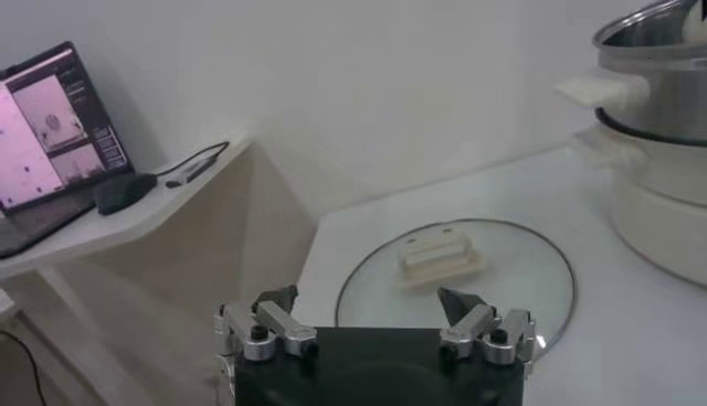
How far is the laptop at pixel (50, 127) from where the picture was taken? Roughly 0.676 meters.
How far is the spot at pixel (498, 255) from where the picture was taken? Roughly 0.460 meters.
How far is the spot at pixel (23, 352) from where the picture was taken? Roughly 0.838 meters.
How far is the spot at pixel (547, 211) from where the picture was taken? Roughly 0.501 meters.
How far is the spot at pixel (518, 157) from where the picture was taken? Roughly 0.660 meters.
How far is the spot at pixel (668, 299) from where the picture was taken? Roughly 0.330 meters.
How far is the spot at pixel (229, 67) from me, looking through this camera? Roughly 0.649 meters.
